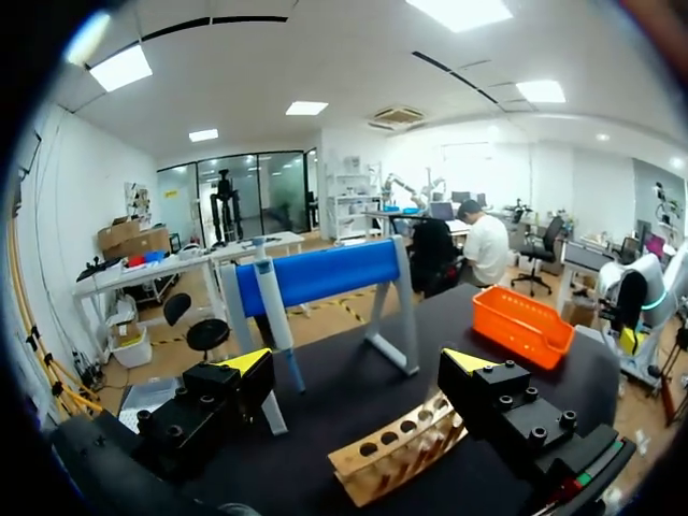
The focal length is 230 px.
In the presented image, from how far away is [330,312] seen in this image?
2168 millimetres

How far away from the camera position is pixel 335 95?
2.62 metres

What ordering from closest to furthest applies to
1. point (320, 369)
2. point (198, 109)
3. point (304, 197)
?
point (320, 369) → point (198, 109) → point (304, 197)

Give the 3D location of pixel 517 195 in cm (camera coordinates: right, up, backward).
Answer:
(366.5, 167.9, -401.1)

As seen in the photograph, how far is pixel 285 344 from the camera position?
27.1 cm

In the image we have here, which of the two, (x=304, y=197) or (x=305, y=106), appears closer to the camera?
(x=305, y=106)

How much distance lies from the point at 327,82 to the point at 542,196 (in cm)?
460.0

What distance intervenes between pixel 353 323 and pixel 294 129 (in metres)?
4.36

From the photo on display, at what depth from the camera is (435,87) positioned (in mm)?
2214

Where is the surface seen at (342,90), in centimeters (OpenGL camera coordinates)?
(-18.1, 250.1, -247.6)

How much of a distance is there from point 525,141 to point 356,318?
16.876ft

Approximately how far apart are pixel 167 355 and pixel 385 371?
6.540 ft

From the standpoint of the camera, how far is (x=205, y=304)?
2.29 m

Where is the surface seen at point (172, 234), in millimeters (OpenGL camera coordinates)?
(-3349, 633, -3164)

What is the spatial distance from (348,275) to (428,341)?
313 mm

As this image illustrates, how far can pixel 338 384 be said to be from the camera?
1.358ft

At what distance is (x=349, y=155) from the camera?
14.952 ft

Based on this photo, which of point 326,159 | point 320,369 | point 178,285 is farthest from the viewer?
point 326,159

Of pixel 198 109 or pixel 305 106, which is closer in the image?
pixel 198 109

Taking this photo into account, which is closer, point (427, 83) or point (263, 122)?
point (427, 83)

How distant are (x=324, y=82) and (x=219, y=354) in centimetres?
321.9

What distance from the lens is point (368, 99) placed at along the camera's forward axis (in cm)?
281.9

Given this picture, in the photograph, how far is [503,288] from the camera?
57.4 cm
